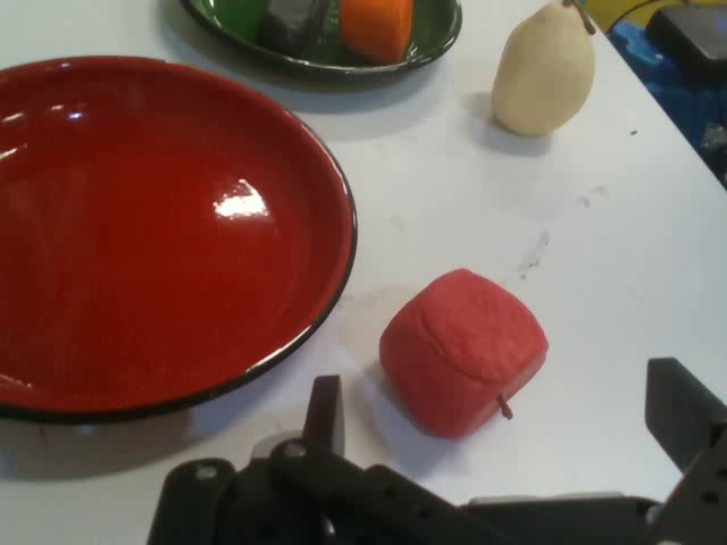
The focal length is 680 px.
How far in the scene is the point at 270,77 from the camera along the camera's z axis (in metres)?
0.50

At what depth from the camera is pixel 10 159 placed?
0.39 meters

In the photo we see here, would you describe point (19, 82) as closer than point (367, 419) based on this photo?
No

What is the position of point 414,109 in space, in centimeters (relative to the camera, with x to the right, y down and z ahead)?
(3.7, -12.0, 50.9)

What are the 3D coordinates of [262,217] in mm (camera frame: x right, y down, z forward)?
(-60, -32, 404)

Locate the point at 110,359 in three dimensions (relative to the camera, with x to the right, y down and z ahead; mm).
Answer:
(-120, 42, 327)

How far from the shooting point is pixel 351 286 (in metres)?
0.39

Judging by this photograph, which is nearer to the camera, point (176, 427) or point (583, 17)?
point (176, 427)

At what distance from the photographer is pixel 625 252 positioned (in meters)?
0.45

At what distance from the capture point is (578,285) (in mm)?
427

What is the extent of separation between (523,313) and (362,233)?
0.13 metres

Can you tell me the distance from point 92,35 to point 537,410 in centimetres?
39.0

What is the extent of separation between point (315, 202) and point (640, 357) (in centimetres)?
20.8

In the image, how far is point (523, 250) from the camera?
1.433ft

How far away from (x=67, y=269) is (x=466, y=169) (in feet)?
0.86

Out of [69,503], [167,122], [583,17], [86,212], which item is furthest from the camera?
[583,17]

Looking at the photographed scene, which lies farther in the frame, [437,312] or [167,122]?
[167,122]

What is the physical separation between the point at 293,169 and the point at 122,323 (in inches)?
5.39

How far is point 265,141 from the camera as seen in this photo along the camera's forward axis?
0.42 metres

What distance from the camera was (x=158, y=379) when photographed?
32.4cm

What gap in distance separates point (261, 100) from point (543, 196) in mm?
201

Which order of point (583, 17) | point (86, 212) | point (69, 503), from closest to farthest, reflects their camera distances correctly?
point (69, 503), point (86, 212), point (583, 17)

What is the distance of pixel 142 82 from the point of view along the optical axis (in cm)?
42.1
